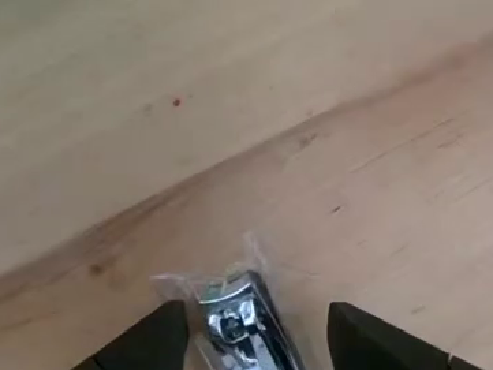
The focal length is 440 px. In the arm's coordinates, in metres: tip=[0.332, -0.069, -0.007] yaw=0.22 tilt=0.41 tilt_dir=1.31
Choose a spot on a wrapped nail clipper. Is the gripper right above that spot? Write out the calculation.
Wrapped nail clipper: pixel (254, 367)
Going straight down, the gripper lands at: (259, 325)
Gap right in the picture: about -0.002 m
Gap up in the picture: about -0.010 m
Picture right, in the arm's axes = (cos(yaw), sin(yaw)) = (cos(0.22), sin(0.22)) = (0.976, 0.218)
Picture up, in the arm's axes = (-sin(yaw), cos(yaw)) = (-0.218, 0.976)
Move = gap right * picture right + gap up * picture up = -0.002 * (0.976, 0.218) + (-0.010) * (-0.218, 0.976) = (0.000, -0.010) m
Goal = tip + move = (0.332, -0.069) + (0.000, -0.010) = (0.332, -0.079) m
Length of the move = sqrt(0.000^2 + (-0.010)^2) = 0.010 m
Lined up (within 0.02 m)? 0.010 < 0.02, so yes
